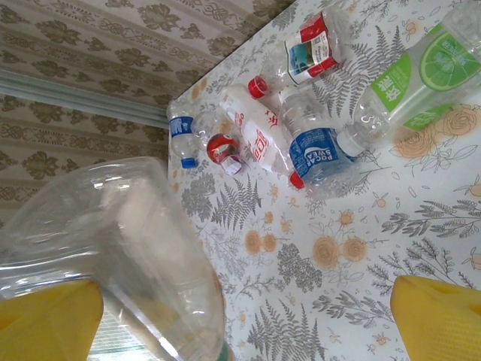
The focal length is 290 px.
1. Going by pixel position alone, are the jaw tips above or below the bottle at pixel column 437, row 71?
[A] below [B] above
A
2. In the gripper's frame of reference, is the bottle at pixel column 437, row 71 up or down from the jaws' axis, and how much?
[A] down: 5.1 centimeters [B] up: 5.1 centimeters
B
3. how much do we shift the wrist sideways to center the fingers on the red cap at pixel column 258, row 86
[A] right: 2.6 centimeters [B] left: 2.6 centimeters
A
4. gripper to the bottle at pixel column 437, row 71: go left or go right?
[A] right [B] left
A
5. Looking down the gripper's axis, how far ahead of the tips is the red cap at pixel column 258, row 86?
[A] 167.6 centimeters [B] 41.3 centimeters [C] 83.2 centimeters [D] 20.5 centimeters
B
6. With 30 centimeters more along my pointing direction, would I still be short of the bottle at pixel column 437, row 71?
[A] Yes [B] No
B
